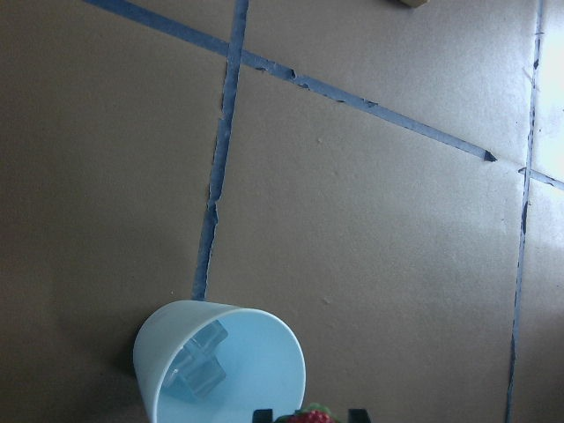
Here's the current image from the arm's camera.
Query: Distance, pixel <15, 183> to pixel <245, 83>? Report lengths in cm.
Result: 15.3 cm
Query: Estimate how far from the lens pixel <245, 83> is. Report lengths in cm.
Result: 28.3 cm
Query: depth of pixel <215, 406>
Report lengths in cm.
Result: 23.4 cm
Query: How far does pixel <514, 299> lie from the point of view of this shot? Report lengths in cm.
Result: 47.4 cm
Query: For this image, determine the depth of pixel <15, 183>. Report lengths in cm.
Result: 21.1 cm
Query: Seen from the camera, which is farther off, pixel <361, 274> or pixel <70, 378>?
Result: pixel <361, 274>
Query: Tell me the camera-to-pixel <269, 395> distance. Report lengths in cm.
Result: 21.7 cm
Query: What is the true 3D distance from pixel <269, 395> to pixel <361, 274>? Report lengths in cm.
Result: 15.3 cm
